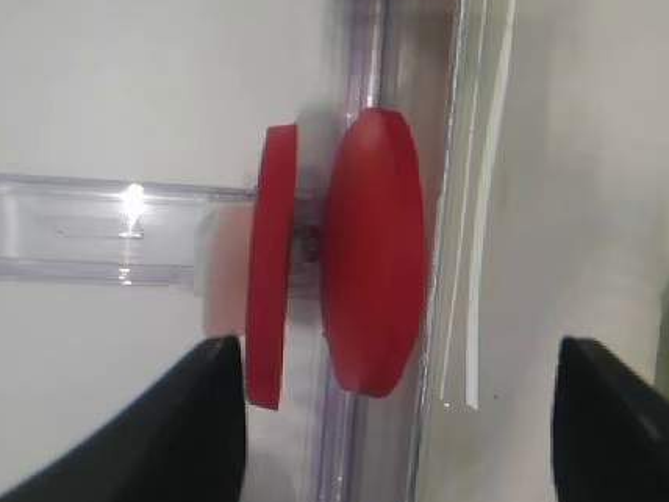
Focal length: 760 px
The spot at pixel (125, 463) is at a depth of 85 mm.
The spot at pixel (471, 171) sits 260 mm from the camera.
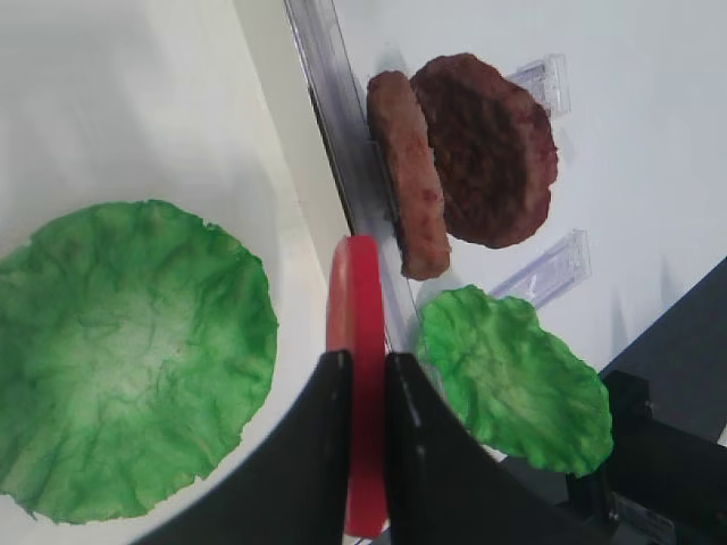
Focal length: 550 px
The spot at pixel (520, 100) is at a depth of 215 mm.
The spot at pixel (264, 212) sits 249 mm from the camera.
